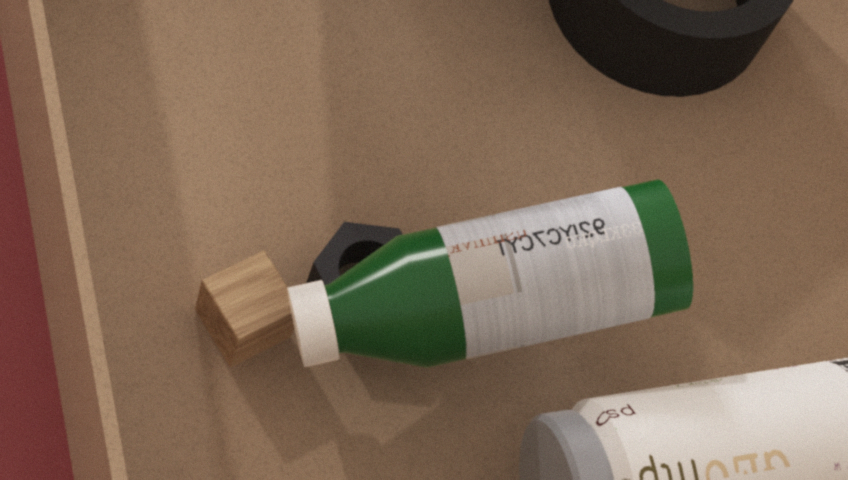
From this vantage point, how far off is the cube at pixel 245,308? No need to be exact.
About 70 cm
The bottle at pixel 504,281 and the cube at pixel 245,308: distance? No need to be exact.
About 10 cm
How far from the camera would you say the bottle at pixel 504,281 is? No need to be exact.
About 67 cm
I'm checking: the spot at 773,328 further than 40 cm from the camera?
Yes
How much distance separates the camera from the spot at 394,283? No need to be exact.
About 67 cm
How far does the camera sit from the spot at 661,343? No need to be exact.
About 76 cm
